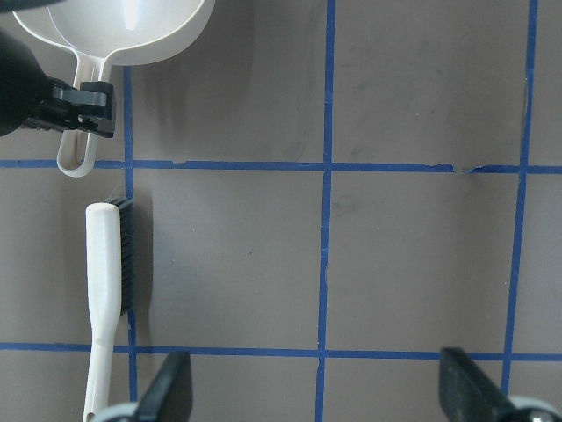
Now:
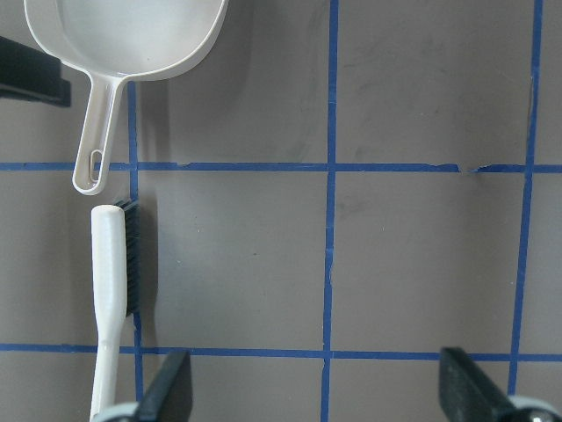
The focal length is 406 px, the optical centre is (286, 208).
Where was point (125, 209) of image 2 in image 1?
[120, 207]
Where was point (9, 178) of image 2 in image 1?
[2, 175]
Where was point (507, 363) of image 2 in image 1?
[501, 362]
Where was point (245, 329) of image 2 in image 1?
[240, 328]
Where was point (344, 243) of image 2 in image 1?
[340, 242]
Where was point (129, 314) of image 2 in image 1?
[123, 313]
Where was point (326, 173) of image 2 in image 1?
[322, 172]
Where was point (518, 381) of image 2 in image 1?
[511, 380]
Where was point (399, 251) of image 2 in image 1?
[394, 251]
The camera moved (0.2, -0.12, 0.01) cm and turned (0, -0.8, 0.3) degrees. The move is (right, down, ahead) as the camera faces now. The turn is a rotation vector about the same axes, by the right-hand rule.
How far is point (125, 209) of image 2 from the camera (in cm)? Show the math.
Same point in image 1: (120, 207)
Lens distortion: small
Without the rotation = (120, 207) rotated by (0, 0.8, -0.3) degrees = (127, 208)
Disparity in x = 127 - 125 = 2 px, too small to triangulate
Depth by eye: about 49.8 cm
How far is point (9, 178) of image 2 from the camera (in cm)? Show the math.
Same point in image 1: (2, 175)
Lens distortion: small
Without the rotation = (2, 175) rotated by (0, 0.8, -0.3) degrees = (10, 177)
Disparity in x = 10 - 9 = 1 px, too small to triangulate
Depth by eye: about 51.0 cm
